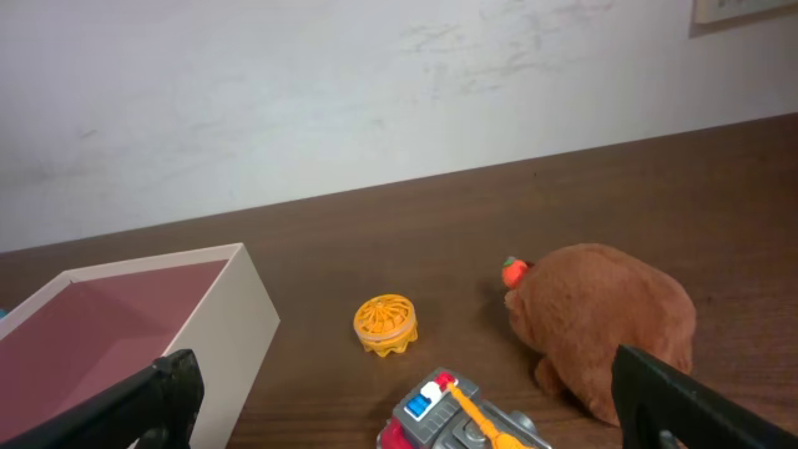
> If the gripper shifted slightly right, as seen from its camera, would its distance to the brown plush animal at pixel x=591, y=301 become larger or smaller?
smaller
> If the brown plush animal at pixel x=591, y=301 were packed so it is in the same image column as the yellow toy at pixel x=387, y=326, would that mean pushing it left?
yes
